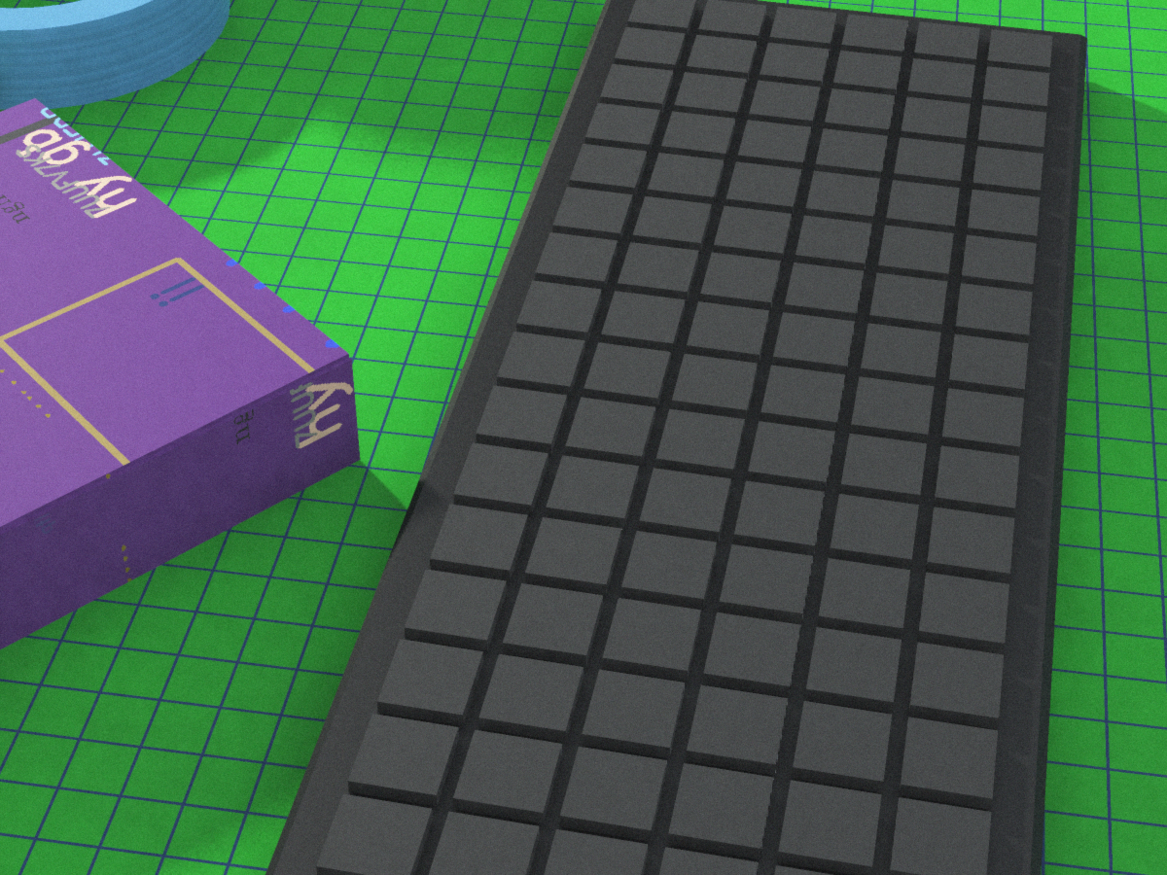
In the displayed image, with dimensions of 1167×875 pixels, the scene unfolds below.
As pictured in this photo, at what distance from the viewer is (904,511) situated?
434 millimetres

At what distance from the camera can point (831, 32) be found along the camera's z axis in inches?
22.59

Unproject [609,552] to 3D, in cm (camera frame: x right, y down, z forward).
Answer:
(0.5, 2.3, 42.4)

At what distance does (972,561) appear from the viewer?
0.423 meters

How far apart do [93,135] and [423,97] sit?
87mm

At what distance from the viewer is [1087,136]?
56.8 cm

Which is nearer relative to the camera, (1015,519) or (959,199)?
(1015,519)

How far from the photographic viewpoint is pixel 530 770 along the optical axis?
15.07 inches

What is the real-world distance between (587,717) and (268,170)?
0.216m

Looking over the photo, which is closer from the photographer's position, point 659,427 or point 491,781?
point 491,781

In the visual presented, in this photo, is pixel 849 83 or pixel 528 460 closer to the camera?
pixel 528 460

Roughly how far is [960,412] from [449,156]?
0.167m

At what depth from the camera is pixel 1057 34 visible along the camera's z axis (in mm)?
579

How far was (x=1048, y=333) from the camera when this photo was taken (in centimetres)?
48.2

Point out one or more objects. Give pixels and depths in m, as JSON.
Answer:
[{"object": "keyboard", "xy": [740, 475], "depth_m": 0.446}]

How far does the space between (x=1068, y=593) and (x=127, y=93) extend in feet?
0.948

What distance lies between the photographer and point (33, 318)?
1.510ft

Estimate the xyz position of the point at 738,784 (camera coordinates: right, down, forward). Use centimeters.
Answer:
(2.7, 6.1, 38.1)
